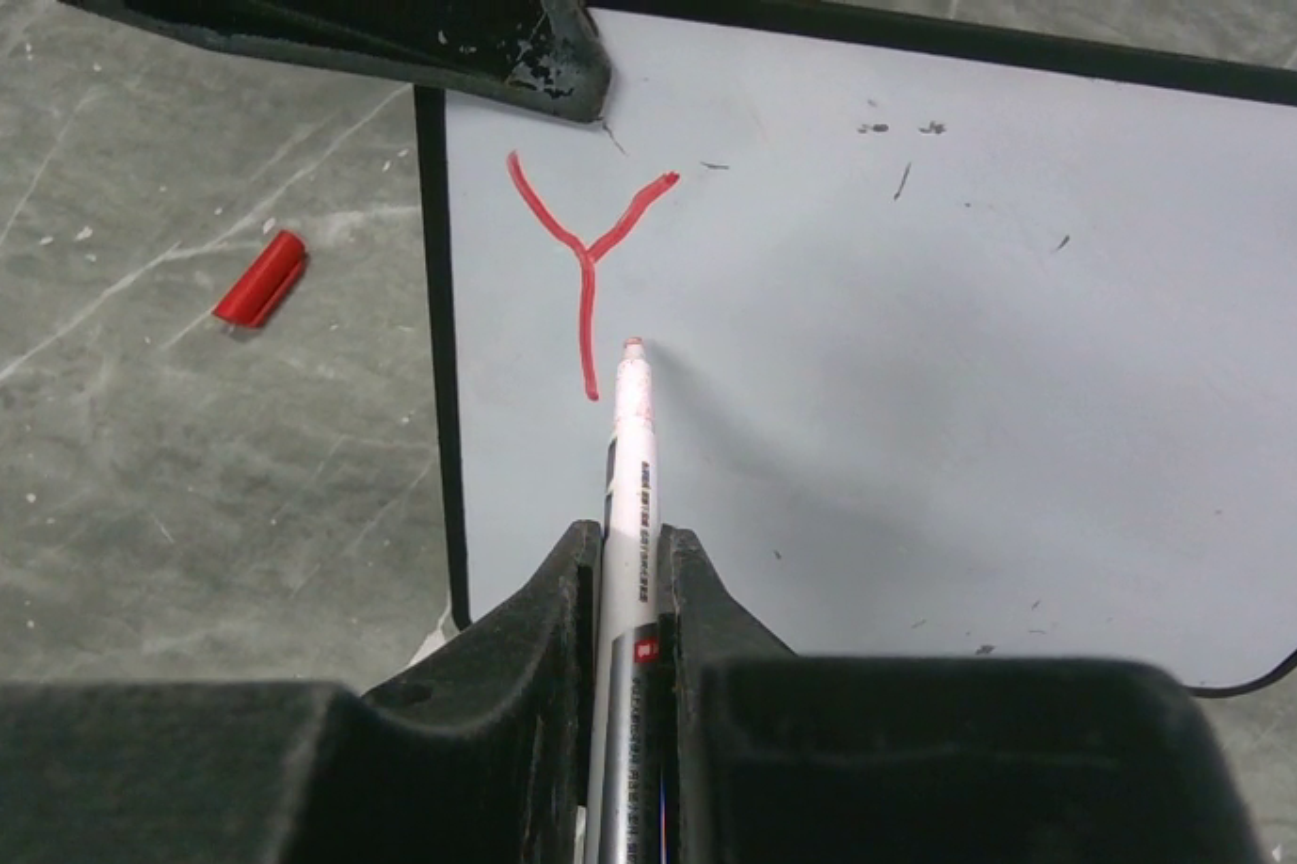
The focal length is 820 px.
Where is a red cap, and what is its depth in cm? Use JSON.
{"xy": [253, 300], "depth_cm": 30.7}
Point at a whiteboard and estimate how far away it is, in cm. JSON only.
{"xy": [1034, 305], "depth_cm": 19.9}
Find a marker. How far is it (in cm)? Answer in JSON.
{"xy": [624, 770], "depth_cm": 11.1}
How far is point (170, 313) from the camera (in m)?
0.310
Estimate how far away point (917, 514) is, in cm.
24.5
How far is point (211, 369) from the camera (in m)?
0.308
